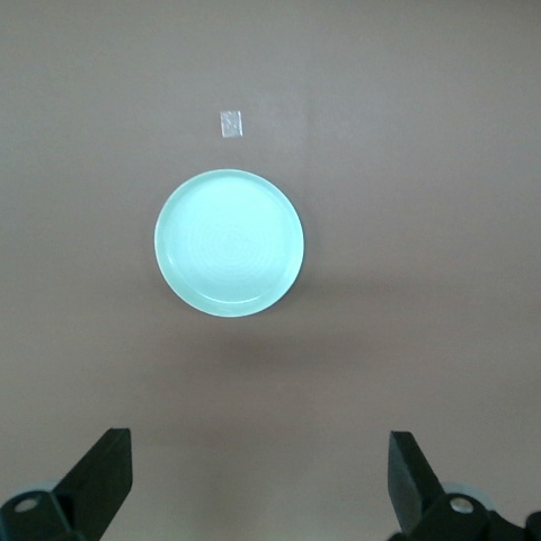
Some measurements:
**Question:** left or right for the plate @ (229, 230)
**Answer:** left

**Question:** From this vantage point, how far off is the plate? I need it in metres. A rough figure will do.
**Answer:** about 0.55 metres

**Question:** How much should the hand move up or down, in its own frame, to line up with the plate? I need it in metres. A rough figure will do.
**Answer:** up by 0.08 metres

